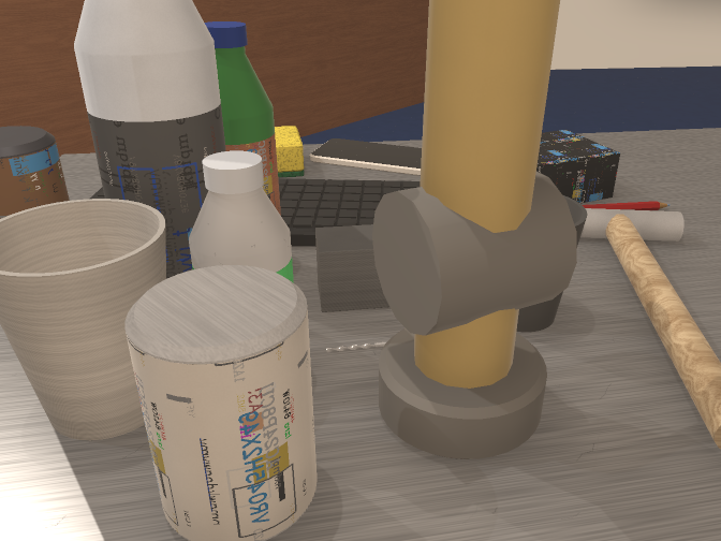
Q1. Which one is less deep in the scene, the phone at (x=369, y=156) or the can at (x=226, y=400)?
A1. The can.

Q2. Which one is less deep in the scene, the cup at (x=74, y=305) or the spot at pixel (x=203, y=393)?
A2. The spot at pixel (x=203, y=393).

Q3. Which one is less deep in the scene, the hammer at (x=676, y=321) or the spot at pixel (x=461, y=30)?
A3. The spot at pixel (x=461, y=30).

